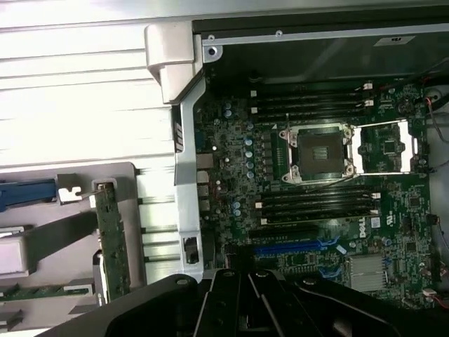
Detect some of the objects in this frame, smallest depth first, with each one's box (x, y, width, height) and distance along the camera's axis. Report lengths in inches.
- gray plastic part: [145, 21, 58, 83]; 7.9 in
- gray plastic part: [0, 212, 98, 67]; 8.9 in
- blue plastic part: [0, 180, 57, 32]; 10.1 in
- green circuit board: [95, 183, 35, 118]; 12.2 in
- blue plastic part: [254, 236, 86, 20]; 13.8 in
- green circuit board: [0, 285, 89, 17]; 13.8 in
- blue plastic part: [319, 267, 23, 12]; 13.8 in
- green computer motherboard: [194, 81, 245, 227]; 14.0 in
- gray plastic part: [0, 162, 146, 167]; 14.4 in

